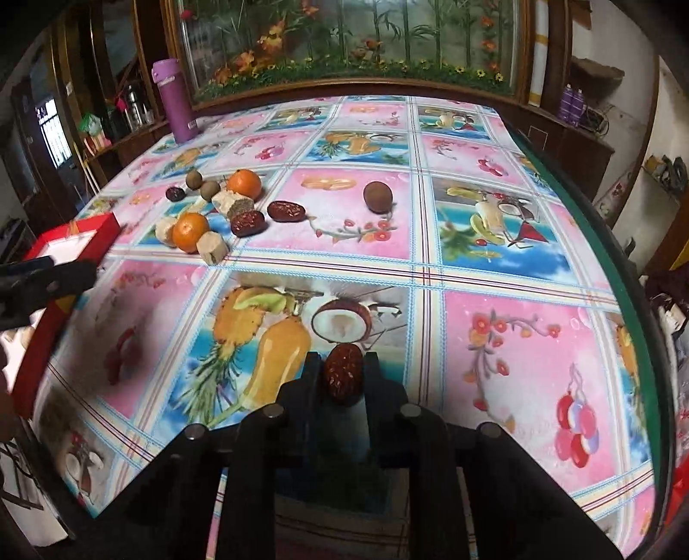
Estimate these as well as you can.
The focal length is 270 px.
[request] Tell me the distance from the viewpoint to point [329, 335]. Answer in cm.
[reply] 14.2 cm
[request] Can you see whether point [253, 124] or point [265, 81] is farther from the camera?
[reply] point [265, 81]
[request] how far point [458, 109] from point [253, 361]
Answer in cm.
[reply] 54.7 cm
[request] Depth check: is point [211, 206] in front of point [458, 109] from the camera's point of view? Answer yes or no.
[reply] yes
[request] If I'm looking through this camera, how far away is point [480, 174], in cm?
[reply] 25.2 cm
[request] What depth would a depth sensor at the camera report for point [253, 361], in cm?
[reply] 13.4 cm
